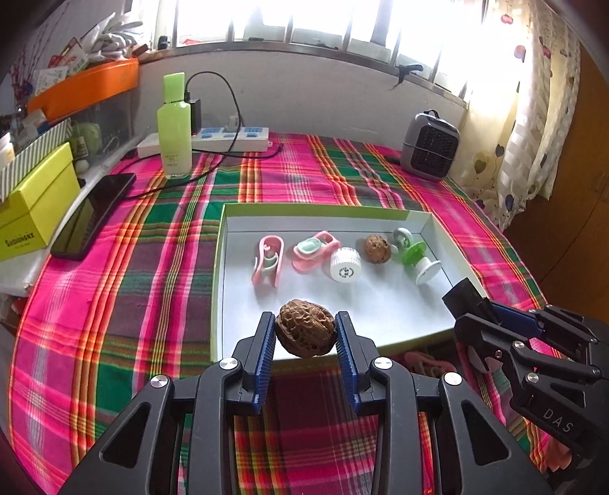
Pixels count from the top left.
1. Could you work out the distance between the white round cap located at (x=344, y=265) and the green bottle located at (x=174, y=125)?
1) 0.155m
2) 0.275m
2
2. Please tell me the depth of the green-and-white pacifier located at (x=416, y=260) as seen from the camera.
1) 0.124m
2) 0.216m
2
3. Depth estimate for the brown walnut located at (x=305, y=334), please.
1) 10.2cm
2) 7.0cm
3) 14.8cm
1
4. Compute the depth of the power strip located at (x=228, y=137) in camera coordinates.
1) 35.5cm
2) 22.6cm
1
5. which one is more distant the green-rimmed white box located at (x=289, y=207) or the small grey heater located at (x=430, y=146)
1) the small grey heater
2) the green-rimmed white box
1
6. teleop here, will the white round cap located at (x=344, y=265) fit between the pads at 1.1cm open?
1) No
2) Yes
1
